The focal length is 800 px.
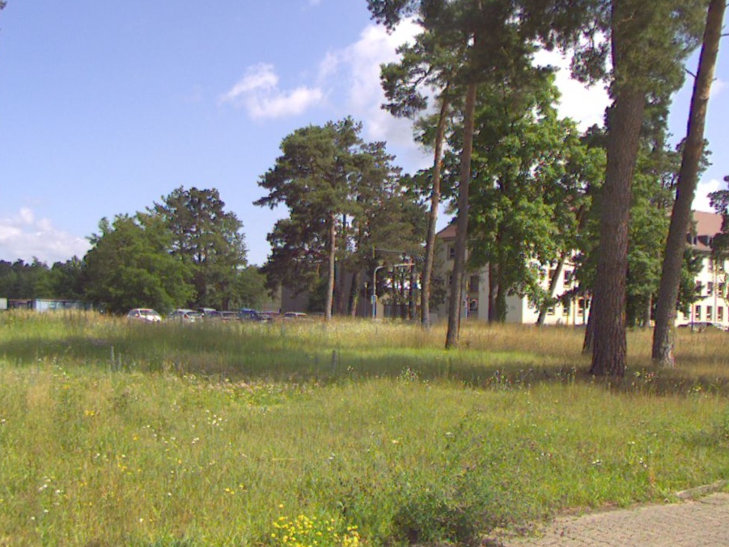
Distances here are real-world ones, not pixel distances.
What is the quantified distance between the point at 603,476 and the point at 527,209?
47.4 metres

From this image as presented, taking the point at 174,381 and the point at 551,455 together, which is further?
the point at 174,381

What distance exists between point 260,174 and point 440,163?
12.2m

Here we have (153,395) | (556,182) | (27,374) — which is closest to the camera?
(153,395)

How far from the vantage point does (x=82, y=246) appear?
73079mm

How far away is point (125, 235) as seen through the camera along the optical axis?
71237 millimetres

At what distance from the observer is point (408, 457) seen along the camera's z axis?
24.2ft

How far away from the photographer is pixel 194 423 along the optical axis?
937 cm

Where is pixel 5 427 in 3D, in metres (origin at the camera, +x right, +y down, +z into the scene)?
(-3.50, 1.44, 7.36)

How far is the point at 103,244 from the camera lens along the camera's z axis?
7054 centimetres

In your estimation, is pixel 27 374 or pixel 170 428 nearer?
pixel 170 428

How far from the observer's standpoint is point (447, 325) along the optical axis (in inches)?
1108

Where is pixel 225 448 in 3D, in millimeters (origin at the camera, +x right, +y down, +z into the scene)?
(-1364, 1637, 7599)

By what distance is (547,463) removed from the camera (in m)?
7.53

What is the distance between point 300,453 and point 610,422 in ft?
13.9

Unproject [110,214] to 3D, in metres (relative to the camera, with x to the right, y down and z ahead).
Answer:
(-24.16, -5.51, 73.56)

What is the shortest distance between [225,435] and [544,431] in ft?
11.5

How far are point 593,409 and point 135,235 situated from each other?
61202 mm

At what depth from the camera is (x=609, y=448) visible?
315 inches

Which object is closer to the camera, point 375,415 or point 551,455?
point 551,455

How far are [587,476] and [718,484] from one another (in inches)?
56.0

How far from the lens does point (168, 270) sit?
71.5 m

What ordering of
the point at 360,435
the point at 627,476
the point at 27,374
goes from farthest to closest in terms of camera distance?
the point at 27,374 → the point at 360,435 → the point at 627,476
